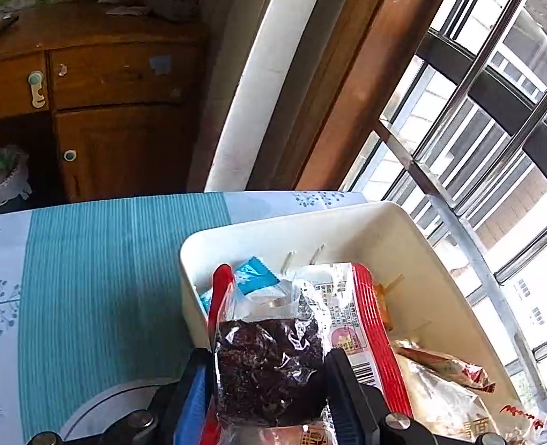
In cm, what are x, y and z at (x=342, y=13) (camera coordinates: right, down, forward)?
(11.3, -34.9, 45.7)

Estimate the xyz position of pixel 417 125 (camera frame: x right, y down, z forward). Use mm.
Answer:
(281, -200, 592)

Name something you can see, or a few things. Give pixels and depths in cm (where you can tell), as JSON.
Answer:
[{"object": "white bin", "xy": [379, 223], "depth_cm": 35.4}, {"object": "clear snack packet", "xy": [272, 373]}]

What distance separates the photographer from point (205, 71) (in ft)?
2.219

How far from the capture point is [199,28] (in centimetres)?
64.5

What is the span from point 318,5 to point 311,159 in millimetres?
297

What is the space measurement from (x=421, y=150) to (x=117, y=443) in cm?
53.4

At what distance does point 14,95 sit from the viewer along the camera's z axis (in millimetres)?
523

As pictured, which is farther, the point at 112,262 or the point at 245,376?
the point at 112,262

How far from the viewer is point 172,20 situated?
0.652 metres

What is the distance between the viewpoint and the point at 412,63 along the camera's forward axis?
479 mm

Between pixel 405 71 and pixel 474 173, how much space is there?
0.685 feet

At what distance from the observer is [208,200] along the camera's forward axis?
385 millimetres

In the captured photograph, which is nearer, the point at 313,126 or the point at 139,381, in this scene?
the point at 139,381

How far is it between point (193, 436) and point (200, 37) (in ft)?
2.397

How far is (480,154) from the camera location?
1.309 feet

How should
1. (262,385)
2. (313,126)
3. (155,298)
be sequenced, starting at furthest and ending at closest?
(313,126) → (155,298) → (262,385)

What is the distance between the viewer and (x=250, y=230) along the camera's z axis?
0.259m
